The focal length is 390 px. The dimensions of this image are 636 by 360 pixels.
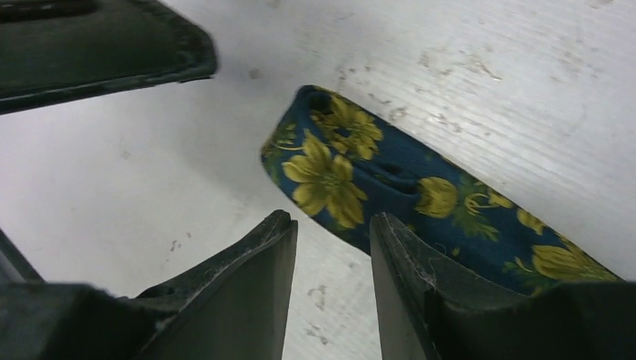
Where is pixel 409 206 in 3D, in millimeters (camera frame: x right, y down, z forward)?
(44, 12, 184)

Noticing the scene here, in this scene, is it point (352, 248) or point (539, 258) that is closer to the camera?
point (539, 258)

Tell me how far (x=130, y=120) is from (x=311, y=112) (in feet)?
0.578

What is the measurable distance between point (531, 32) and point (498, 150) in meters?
0.058

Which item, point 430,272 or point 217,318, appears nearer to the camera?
point 217,318

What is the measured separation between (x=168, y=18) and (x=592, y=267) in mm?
190

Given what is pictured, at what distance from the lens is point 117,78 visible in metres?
0.117

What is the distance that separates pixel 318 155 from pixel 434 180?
0.057m

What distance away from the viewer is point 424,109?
0.203 m

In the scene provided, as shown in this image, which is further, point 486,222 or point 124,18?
point 486,222

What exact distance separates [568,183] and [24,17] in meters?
0.208

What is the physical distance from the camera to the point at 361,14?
22.1 centimetres

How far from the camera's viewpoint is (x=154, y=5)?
0.117 m

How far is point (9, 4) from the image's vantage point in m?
0.104

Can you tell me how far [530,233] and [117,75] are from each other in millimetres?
172

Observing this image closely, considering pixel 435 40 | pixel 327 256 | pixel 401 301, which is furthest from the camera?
pixel 327 256

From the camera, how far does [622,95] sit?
0.536ft

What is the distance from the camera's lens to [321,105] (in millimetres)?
205

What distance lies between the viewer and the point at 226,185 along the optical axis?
0.261 m

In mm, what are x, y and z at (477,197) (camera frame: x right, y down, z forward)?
(76, 8, 182)

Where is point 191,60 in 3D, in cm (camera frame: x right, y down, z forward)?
(-3.9, -3.7, 12.3)

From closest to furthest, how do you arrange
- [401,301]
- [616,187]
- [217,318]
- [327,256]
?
[217,318], [401,301], [616,187], [327,256]

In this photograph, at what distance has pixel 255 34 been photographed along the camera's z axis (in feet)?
0.836
